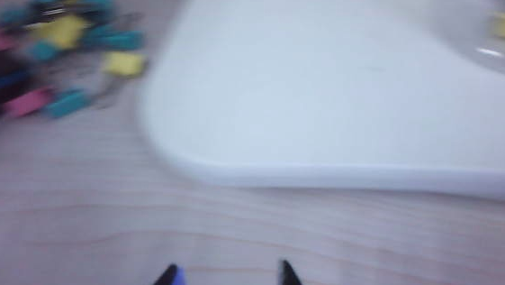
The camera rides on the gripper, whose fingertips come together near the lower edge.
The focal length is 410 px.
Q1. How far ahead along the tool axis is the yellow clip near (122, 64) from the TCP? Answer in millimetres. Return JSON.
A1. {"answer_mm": 212}

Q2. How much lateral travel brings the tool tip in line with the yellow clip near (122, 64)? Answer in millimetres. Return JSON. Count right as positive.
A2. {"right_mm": -101}

